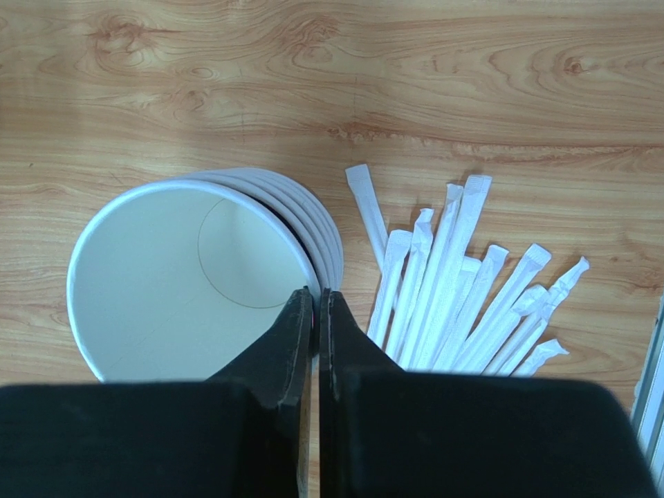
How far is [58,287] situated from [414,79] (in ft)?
0.940

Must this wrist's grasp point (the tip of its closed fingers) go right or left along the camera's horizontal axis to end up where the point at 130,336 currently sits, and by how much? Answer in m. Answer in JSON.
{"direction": "left", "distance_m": 0.068}

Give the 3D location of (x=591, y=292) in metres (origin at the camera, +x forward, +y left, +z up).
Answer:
(0.299, -0.171, -0.029)

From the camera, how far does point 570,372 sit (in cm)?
31.3

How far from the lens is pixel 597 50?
0.869ft

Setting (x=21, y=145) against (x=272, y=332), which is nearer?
(x=272, y=332)

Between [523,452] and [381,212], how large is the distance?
26.6cm

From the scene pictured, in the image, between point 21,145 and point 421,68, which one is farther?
point 21,145

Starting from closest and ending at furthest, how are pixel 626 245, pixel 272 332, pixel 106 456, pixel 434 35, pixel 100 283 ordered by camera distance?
pixel 106 456 < pixel 272 332 < pixel 100 283 < pixel 434 35 < pixel 626 245

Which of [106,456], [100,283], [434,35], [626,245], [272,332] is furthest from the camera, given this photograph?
[626,245]

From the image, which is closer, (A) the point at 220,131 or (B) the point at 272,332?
(B) the point at 272,332

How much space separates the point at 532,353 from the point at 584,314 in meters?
0.044

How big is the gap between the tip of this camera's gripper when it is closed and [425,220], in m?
0.155

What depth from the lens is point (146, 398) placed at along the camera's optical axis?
0.033 meters

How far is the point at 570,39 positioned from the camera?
0.865 feet

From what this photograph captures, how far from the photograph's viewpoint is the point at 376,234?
294 mm

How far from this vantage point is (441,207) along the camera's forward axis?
29.1 centimetres

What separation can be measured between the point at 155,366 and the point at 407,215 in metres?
0.184

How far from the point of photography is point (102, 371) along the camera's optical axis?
0.147 m

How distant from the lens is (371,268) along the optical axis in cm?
30.3

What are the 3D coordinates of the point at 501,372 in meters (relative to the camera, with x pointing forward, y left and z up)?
(0.306, -0.115, -0.084)

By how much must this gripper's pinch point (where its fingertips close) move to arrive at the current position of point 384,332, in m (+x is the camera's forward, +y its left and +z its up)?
(0.158, -0.042, -0.040)

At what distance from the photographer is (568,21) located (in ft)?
0.858

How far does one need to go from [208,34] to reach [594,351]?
328mm

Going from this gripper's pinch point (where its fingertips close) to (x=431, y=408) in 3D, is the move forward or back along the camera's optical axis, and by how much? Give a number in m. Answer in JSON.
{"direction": "back", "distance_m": 0.116}

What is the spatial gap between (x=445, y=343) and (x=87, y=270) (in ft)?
0.755

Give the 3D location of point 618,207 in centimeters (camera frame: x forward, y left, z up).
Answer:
(28.6, -18.0, 2.6)
